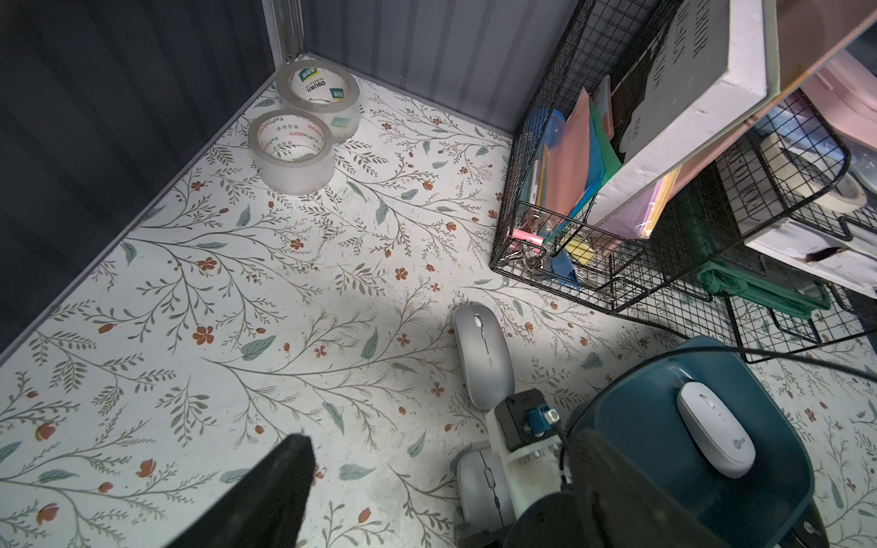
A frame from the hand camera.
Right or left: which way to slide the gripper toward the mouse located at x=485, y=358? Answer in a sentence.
Horizontally, the mouse located at x=485, y=358 is offset from the gripper to the right.
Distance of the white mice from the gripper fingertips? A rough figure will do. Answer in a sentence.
The distance from the fingertips to the white mice is 17 inches.
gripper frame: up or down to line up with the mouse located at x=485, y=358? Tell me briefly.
It's down in the gripper's frame.
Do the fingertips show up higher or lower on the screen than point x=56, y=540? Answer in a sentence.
In the photo, the fingertips appear higher than point x=56, y=540.
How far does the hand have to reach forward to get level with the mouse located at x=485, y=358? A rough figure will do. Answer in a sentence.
The along-axis distance from the fingertips to the mouse located at x=485, y=358 works out to 8 inches.
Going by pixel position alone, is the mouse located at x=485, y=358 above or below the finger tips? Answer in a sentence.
The mouse located at x=485, y=358 appears above the finger tips in the 2D image.
